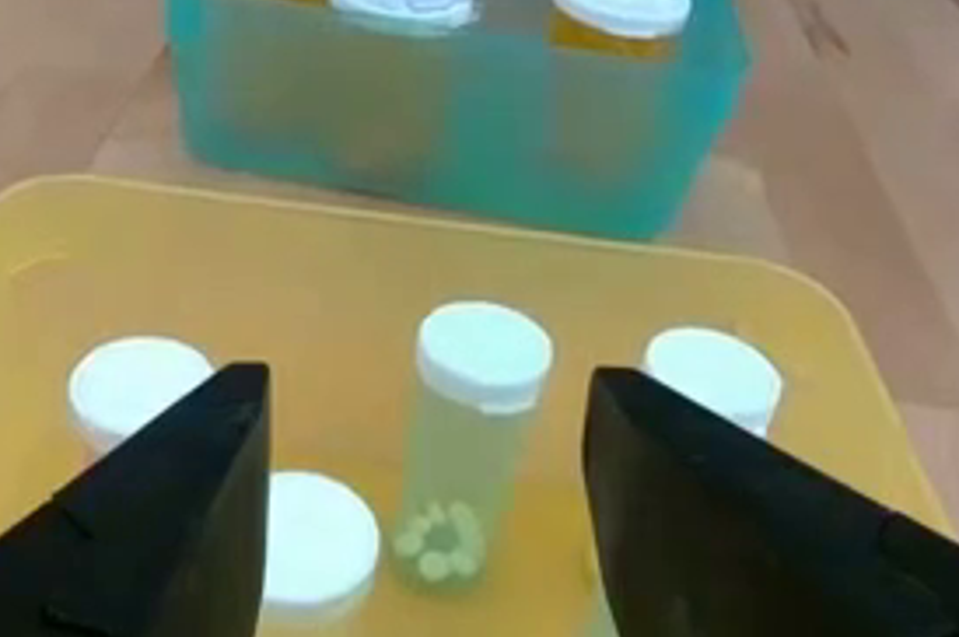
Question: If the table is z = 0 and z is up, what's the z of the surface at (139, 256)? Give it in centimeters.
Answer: 5.1

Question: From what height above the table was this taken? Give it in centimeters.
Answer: 20.9

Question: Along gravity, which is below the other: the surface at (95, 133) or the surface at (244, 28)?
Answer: surface at (95, 133)

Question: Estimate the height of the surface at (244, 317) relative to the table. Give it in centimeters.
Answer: 3.8

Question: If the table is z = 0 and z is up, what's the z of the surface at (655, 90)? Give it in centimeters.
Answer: 5.7

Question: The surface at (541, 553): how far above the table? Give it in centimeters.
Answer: 0.0

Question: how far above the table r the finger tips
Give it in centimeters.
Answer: 13.3

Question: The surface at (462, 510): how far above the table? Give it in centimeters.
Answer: 2.8

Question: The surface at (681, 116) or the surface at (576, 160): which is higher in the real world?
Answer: surface at (681, 116)

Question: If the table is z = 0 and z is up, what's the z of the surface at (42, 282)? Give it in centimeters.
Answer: 4.7

